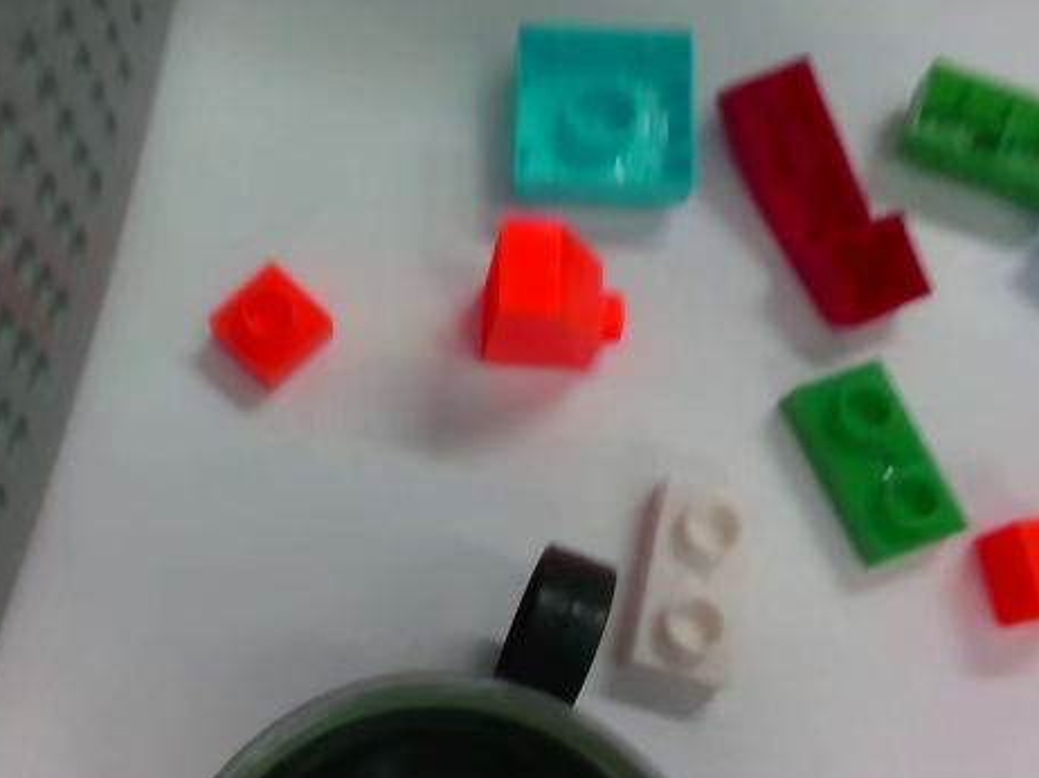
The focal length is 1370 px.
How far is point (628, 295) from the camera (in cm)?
24.2
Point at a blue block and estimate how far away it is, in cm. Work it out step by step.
Location: (601, 95)
Endpoints: (515, 112), (692, 119)
Span in the image = √((692 − 515)² + (119 − 112)²) = 177 px
Actual span ≈ 3.1 cm
Depth = focal length × actual span ÷ span in the image = 1370 × 3.1 ÷ 177 = 24.0 cm
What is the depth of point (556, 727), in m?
0.17
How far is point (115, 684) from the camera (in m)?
0.22
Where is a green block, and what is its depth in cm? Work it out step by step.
Location: (875, 471)
Endpoints: (828, 378), (917, 548)
Span in the image = √((917 − 828)² + (548 − 378)²) = 192 px
Actual span ≈ 3.0 cm
Depth = focal length × actual span ÷ span in the image = 1370 × 3.0 ÷ 192 = 21.4 cm
